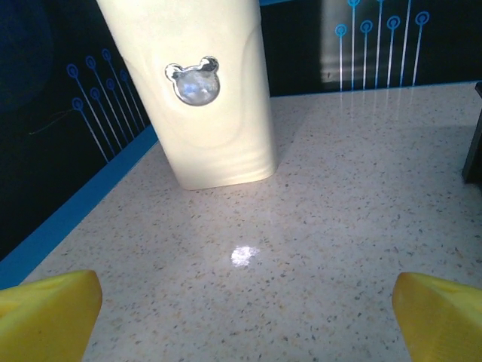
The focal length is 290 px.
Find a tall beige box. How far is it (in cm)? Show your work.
Location: (199, 90)
Edges: (140, 95), (266, 80)
Apparent size = √((266 - 140)² + (95 - 80)²) = 127 px
True size ≈ 11.9 cm
Depth = focal length · true size / apparent size = 290 · 11.9 / 127 = 27.2 cm
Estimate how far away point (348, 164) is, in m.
0.317
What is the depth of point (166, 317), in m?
0.212
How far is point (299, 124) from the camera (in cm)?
41.5
